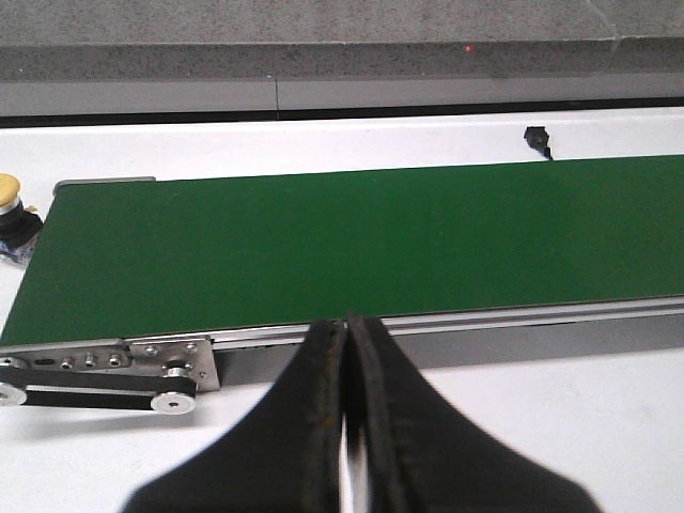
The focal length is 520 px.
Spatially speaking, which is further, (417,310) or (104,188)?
(104,188)

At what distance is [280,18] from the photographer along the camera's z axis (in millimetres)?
573

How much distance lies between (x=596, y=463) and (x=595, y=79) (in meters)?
0.441

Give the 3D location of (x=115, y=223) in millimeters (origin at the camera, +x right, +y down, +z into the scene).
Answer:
(-170, -7, 394)

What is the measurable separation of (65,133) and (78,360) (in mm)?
345

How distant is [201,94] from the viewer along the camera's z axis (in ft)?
1.908

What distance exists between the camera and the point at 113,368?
0.329m

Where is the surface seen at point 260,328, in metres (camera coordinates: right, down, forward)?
(-0.053, 0.062, 0.337)

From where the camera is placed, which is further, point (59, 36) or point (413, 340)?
point (59, 36)

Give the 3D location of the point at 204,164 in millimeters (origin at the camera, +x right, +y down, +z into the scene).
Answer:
(-145, -72, 550)

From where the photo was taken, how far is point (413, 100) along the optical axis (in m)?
0.615

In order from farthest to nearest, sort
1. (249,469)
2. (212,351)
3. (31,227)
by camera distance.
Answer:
(31,227)
(212,351)
(249,469)

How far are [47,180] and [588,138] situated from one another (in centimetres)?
58.4

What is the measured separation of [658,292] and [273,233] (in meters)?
0.274

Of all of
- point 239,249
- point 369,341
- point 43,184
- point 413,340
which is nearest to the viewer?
point 369,341

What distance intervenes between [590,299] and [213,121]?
437 millimetres

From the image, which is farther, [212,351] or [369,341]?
[212,351]

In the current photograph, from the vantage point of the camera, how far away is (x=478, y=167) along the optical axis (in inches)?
17.74

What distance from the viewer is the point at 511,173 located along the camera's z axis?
446mm

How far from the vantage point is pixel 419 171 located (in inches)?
17.53

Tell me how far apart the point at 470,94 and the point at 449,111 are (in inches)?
1.21

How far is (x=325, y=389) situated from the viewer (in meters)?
0.084

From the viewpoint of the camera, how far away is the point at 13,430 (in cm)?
35.5
